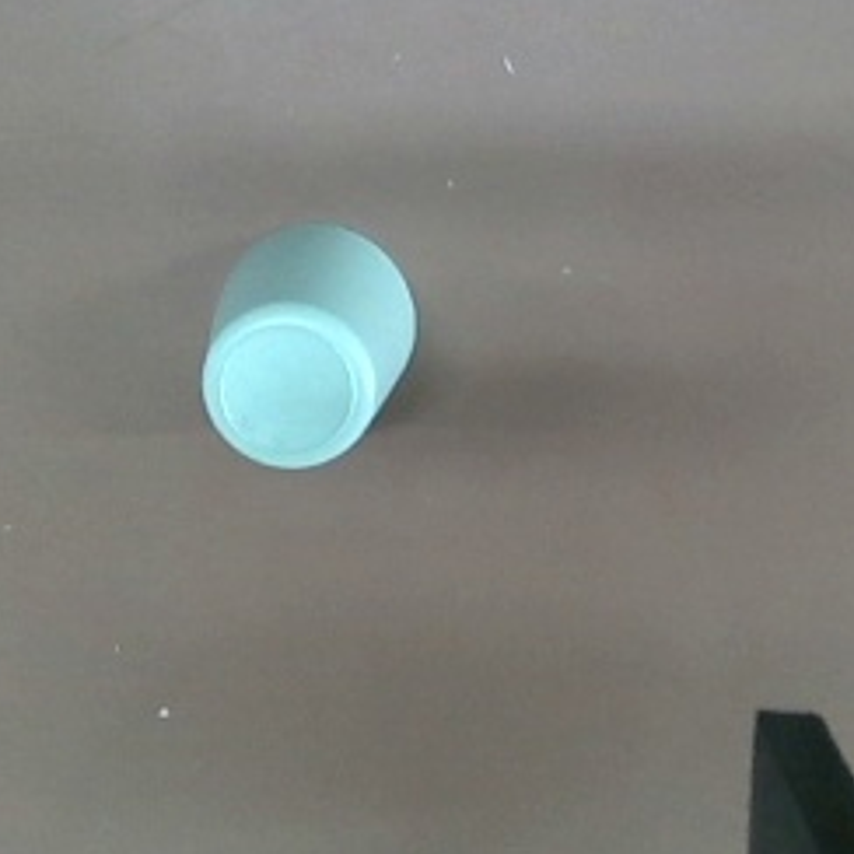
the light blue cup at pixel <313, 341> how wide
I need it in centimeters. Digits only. 6.2
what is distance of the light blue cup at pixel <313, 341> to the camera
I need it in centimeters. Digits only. 43.0
